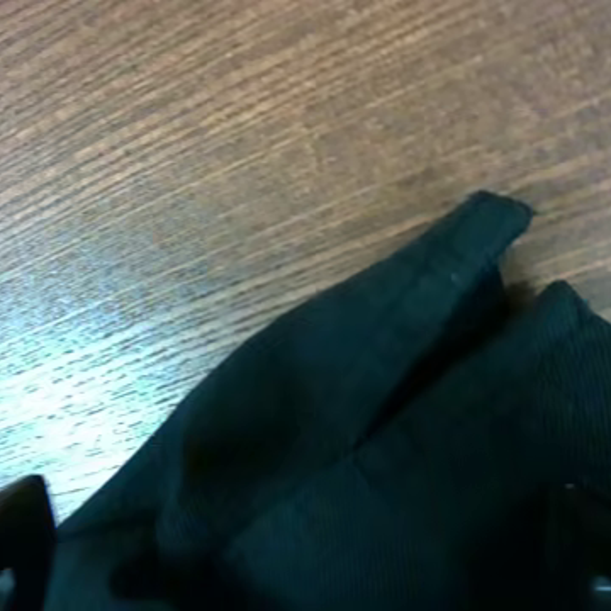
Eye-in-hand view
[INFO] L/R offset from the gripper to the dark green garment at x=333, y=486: Right 0.005 m
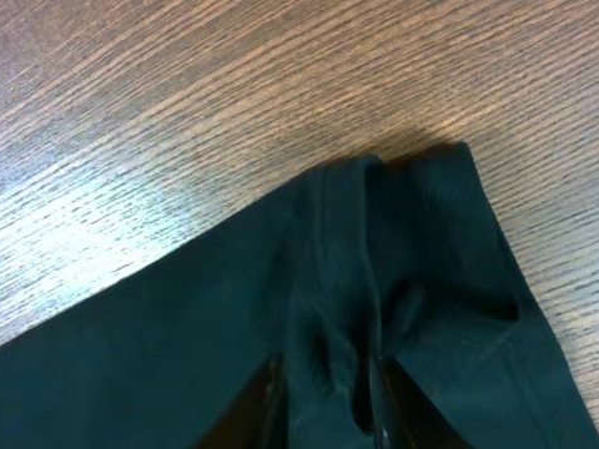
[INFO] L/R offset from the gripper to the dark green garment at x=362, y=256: Right 0.009 m
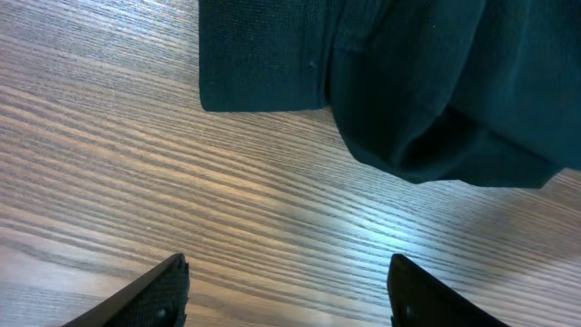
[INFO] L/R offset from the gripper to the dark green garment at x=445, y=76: Right 0.077 m
